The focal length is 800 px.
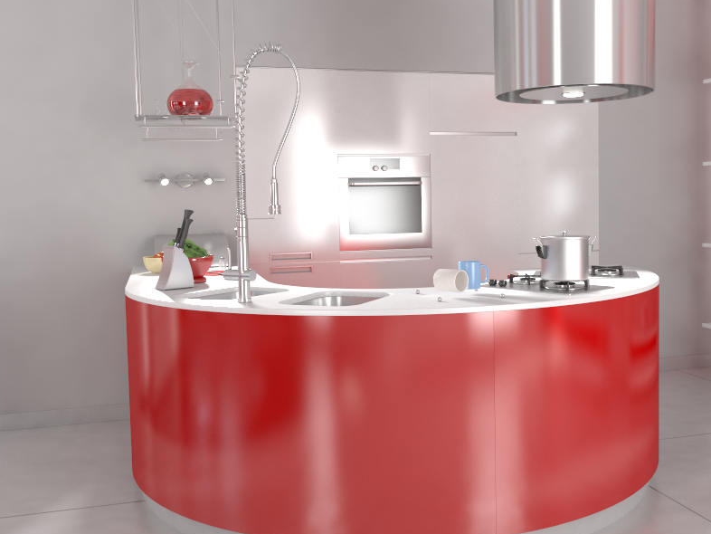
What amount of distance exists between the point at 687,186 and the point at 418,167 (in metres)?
1.99

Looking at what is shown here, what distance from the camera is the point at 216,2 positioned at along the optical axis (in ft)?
14.7

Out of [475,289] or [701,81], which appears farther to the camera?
[701,81]

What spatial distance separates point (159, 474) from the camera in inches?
122

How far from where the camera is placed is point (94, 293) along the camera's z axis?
15.2ft

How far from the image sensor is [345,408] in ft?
8.68

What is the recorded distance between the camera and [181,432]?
2.96 meters

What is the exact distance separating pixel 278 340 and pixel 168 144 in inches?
92.5

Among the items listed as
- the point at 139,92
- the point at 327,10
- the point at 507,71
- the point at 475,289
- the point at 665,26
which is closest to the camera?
the point at 475,289

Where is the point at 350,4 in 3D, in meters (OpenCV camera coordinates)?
(-0.03, -1.59, 4.85)

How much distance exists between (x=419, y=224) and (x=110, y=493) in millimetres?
2455

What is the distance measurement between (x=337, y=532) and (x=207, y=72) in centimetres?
295

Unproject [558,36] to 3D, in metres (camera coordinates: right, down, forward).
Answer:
(0.76, -0.86, 2.95)

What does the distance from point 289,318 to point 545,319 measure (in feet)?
2.84

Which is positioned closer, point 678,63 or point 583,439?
point 583,439

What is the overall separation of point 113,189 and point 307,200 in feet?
3.64

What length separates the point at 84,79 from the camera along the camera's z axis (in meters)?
4.54

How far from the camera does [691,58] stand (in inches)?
214

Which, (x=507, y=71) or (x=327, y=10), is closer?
(x=507, y=71)

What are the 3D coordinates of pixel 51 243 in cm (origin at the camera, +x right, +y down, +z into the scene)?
(-169, -13, 457)

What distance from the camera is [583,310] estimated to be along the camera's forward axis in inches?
109

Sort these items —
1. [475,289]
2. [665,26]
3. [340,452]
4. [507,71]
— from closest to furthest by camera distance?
[340,452], [475,289], [507,71], [665,26]

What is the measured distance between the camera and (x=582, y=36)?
115 inches
